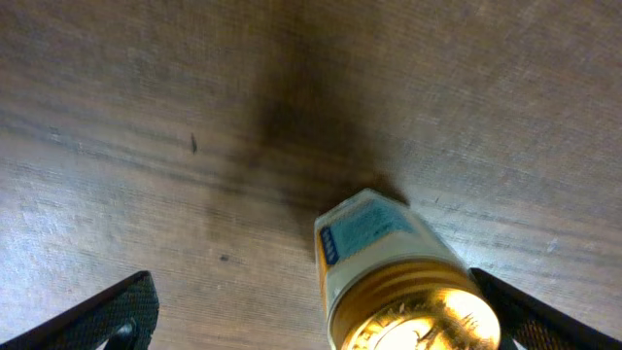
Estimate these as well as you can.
Operator: How far left or right of the fingertips is the container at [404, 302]?
Robot: Right 0.9 inches.
